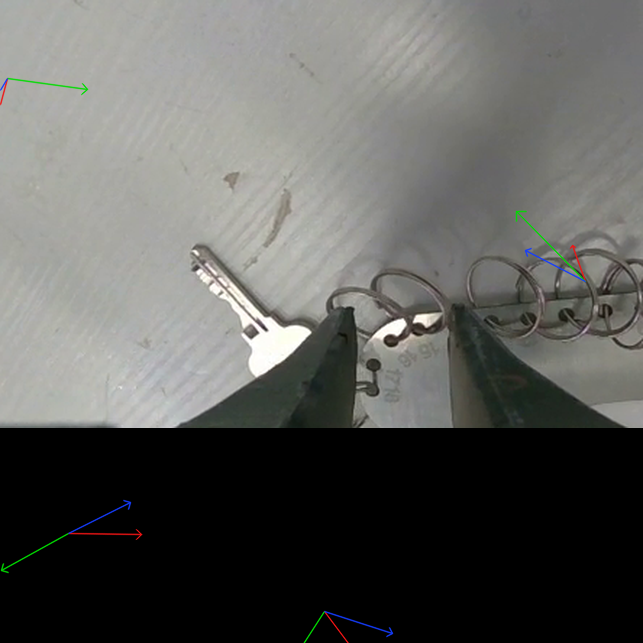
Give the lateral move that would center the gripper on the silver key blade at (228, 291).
51 mm left.
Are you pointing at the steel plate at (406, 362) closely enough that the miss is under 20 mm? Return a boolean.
False
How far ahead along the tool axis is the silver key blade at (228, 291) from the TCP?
Around 24 mm.
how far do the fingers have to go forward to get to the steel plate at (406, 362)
Around 9 mm.
